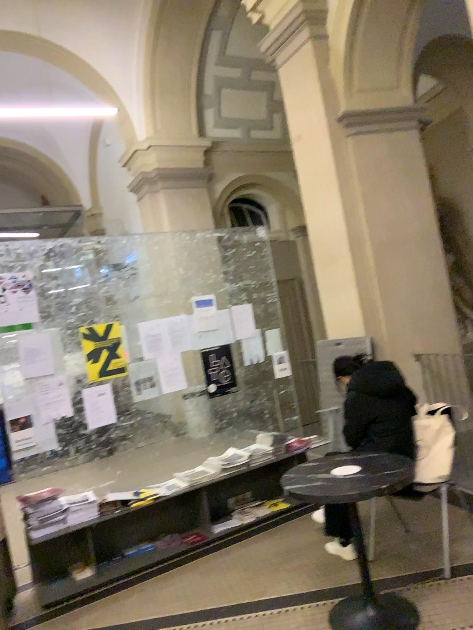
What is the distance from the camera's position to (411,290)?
4.73m

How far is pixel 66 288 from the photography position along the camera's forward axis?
153 inches

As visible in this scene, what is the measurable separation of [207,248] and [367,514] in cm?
242

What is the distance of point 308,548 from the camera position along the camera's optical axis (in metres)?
3.33

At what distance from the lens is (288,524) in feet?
12.5

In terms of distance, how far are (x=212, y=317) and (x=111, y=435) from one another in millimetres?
1250

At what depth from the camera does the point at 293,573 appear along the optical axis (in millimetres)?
3047

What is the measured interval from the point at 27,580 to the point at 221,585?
53.4 inches

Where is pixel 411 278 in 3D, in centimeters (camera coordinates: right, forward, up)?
(159, 474, 27)

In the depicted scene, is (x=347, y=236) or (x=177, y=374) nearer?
(x=177, y=374)

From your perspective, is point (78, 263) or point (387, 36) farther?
point (387, 36)

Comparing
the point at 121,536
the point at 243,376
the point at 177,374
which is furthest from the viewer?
the point at 243,376

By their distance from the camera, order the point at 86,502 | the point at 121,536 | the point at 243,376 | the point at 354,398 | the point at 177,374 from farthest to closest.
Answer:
the point at 243,376 > the point at 177,374 > the point at 121,536 > the point at 86,502 > the point at 354,398

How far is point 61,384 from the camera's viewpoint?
149 inches

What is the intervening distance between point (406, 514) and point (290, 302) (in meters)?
2.11

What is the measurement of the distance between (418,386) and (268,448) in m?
1.45

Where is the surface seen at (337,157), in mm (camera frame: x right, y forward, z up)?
(913, 4680, 1348)

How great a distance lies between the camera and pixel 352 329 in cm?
480

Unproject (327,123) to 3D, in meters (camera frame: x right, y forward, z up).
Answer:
(0.83, 4.72, 1.67)

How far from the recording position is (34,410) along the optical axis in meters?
3.68

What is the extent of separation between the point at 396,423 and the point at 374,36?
11.4ft

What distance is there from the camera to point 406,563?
294 centimetres

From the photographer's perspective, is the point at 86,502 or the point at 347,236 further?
the point at 347,236
